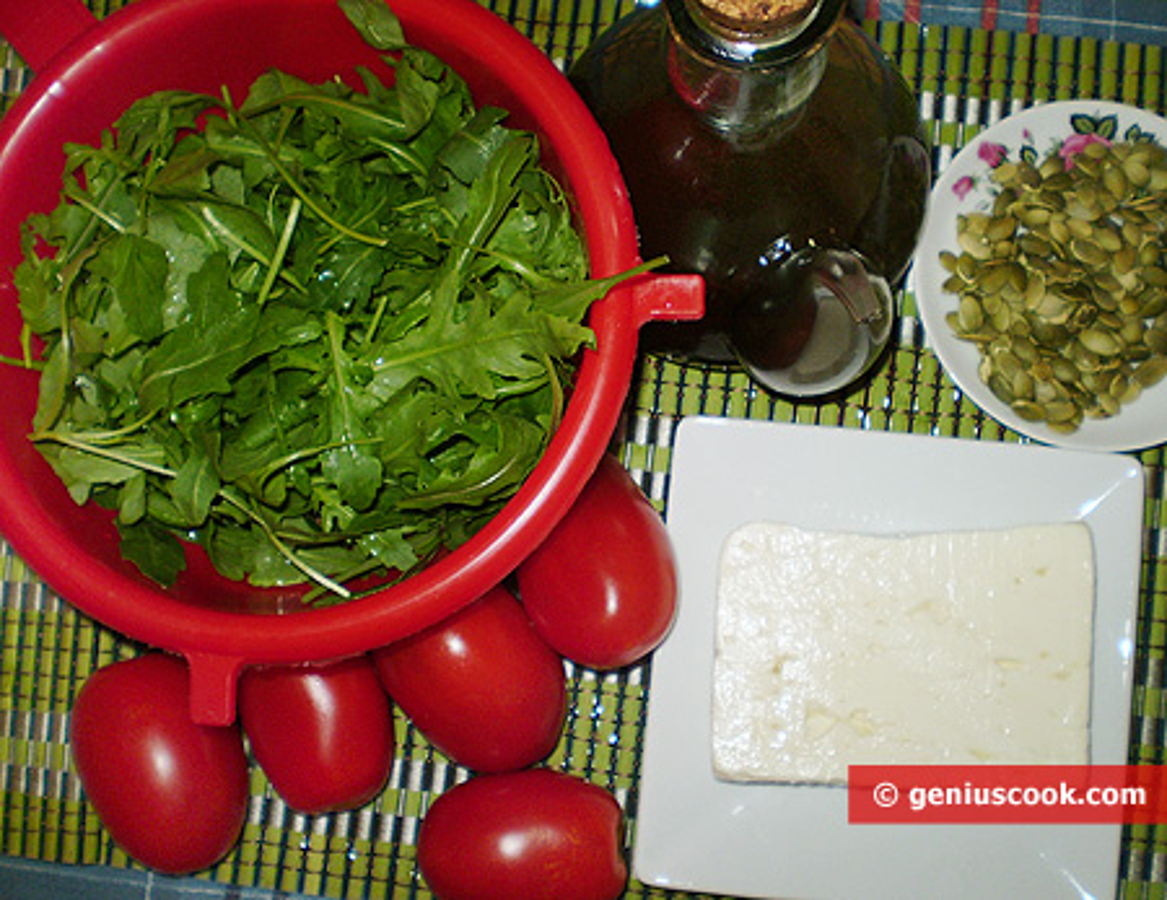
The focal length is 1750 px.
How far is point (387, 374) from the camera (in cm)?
43.4
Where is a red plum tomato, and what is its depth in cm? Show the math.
Pixel: (159, 766)
Opposite edges: (107, 667), (211, 864)
Apparent span = √((211 − 107)² + (864 − 667)²) = 223 px
Physical span ≈ 6.5 cm
Depth = focal length × physical span ÷ apparent span = 1750 × 6.5 ÷ 223 = 51.0 cm
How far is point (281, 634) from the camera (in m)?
0.436
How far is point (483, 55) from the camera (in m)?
0.447
